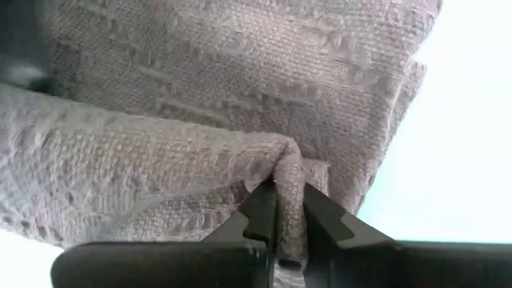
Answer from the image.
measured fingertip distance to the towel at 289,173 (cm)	1.8
